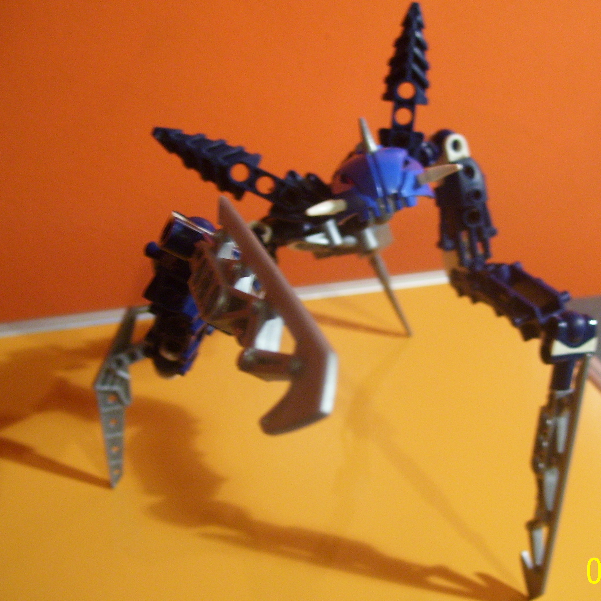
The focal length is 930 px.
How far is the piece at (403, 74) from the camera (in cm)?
28.6
